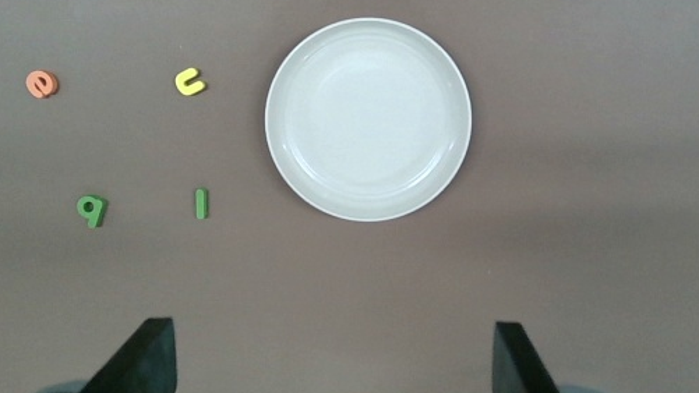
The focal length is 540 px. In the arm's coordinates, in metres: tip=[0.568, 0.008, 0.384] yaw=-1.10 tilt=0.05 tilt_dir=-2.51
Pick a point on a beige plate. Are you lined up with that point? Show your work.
Beige plate: pixel (369, 119)
Going straight down, the gripper lands at: (357, 135)
Gap right in the picture ≈ 0.012 m
Gap up in the picture ≈ 0.016 m
Picture right, in the arm's axes = (cos(yaw), sin(yaw)) = (cos(-1.10), sin(-1.10)) = (0.454, -0.891)
Picture up, in the arm's axes = (-sin(yaw), cos(yaw)) = (0.891, 0.454)
Move = gap right × picture right + gap up × picture up = 0.012 × (0.454, -0.891) + 0.016 × (0.891, 0.454) = (0.020, -0.003) m
Target = tip + move = (0.568, 0.008) + (0.020, -0.003) = (0.588, 0.005) m
Distance to move = √(0.020² + (-0.003)²) = 0.02022 m
Lined up (within 0.02 m)? 0.02022 ≥ 0.02, so no
